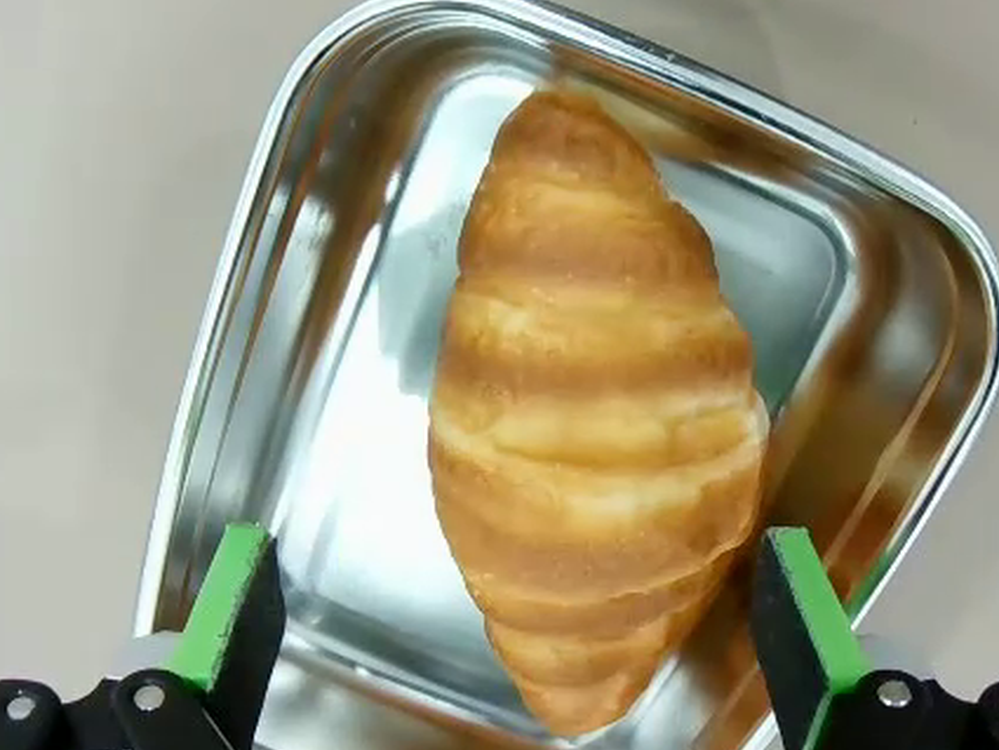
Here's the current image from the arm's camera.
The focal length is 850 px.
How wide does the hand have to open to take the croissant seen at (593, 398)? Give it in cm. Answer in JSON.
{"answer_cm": 6.4}

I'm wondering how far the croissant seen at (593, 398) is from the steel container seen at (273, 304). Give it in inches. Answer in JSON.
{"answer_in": 2.4}

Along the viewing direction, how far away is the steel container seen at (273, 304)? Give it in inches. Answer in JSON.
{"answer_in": 6.1}

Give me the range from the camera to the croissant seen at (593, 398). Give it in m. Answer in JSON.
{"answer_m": 0.149}

